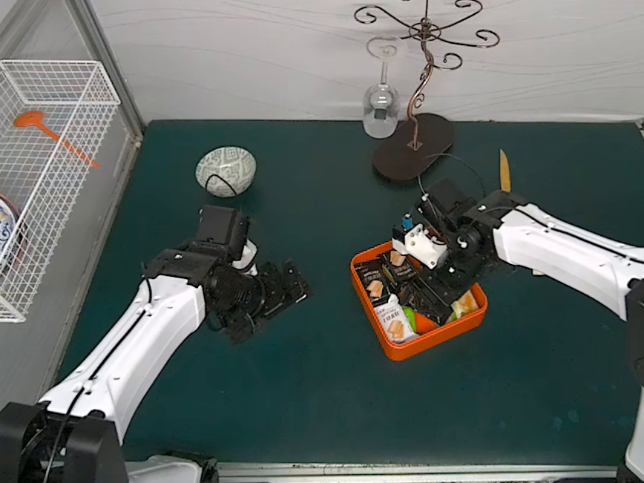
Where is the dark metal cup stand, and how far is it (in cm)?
(419, 139), 116.6 cm
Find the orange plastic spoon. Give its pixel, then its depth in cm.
(29, 119), 79.7 cm
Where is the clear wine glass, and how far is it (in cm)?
(380, 107), 97.3 cm
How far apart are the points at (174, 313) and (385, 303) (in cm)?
44.3
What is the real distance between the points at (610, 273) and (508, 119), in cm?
78.2
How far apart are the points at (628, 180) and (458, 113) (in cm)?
38.9
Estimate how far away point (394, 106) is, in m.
0.963
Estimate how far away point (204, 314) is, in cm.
59.5
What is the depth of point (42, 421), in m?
0.428
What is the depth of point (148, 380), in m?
0.502
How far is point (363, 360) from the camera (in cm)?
90.5
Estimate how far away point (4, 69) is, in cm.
77.6
